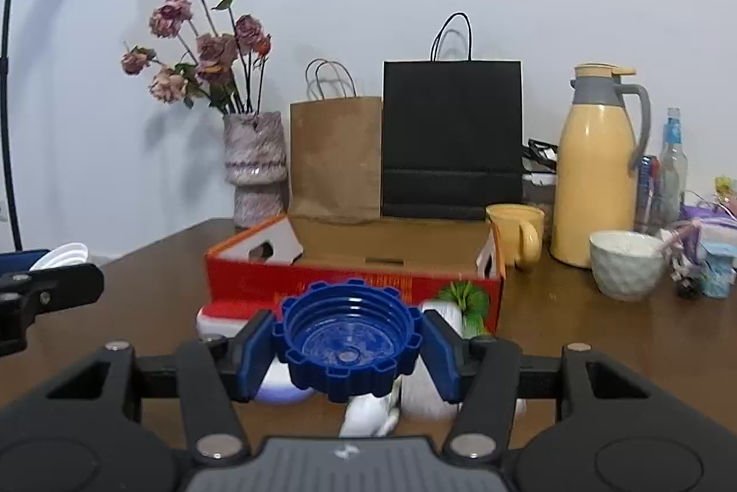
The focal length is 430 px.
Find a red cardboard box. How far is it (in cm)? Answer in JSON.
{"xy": [281, 270], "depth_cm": 44.5}
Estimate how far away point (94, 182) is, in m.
1.15
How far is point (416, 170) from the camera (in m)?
0.77
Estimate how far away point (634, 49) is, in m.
0.69
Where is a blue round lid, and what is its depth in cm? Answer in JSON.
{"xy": [345, 339], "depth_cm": 13.7}
